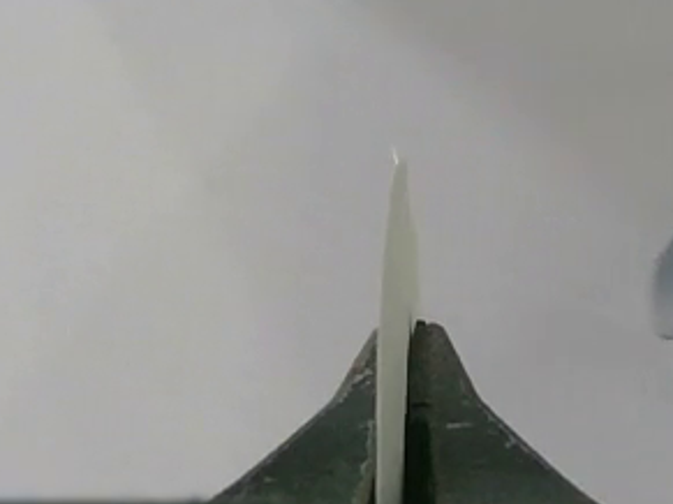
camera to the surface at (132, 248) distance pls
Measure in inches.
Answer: About 32.0 in from the camera.
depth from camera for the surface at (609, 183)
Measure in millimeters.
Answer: Approximately 832 mm.
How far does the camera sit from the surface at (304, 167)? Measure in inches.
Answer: 32.7 in or so.
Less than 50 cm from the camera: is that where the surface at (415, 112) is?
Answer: no
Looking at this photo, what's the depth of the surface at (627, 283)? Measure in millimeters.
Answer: Roughly 814 mm.
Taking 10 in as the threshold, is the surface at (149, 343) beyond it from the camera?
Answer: yes
